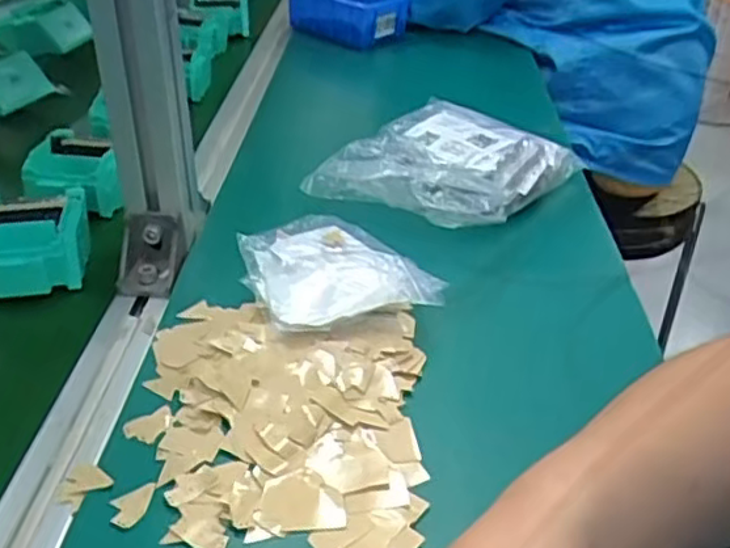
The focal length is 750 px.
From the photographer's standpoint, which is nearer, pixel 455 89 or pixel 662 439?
pixel 662 439

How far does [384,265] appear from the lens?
0.488m

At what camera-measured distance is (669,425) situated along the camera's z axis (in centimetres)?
28.2

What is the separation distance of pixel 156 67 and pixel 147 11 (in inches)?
1.30

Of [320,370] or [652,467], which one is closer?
[652,467]

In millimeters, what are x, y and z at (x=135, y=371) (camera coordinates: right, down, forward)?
(-130, 55, 421)

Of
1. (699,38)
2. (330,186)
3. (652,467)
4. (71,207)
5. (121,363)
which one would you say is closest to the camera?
(652,467)

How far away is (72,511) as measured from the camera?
0.343m

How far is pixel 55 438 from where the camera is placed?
379 millimetres

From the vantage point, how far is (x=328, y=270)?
0.461m

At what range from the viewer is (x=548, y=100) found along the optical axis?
91.4 cm

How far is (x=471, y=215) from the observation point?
53.8cm

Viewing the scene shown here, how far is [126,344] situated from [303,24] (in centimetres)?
58.1

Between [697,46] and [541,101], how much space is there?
0.195 metres

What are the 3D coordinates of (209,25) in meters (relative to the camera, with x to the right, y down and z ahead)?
(-0.179, -0.285, 0.856)

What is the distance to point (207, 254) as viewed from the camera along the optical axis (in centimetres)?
51.2

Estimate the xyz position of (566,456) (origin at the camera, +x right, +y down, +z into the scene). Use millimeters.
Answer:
(69, 62, 260)

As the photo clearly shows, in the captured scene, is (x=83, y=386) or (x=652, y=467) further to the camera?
(x=83, y=386)

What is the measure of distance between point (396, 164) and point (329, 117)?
0.364 m

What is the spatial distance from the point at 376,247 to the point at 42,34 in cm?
51.8

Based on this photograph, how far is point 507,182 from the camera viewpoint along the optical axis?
0.566 metres

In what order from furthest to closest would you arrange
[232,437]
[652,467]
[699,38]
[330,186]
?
[699,38] → [330,186] → [232,437] → [652,467]

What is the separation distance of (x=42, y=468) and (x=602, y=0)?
777 mm
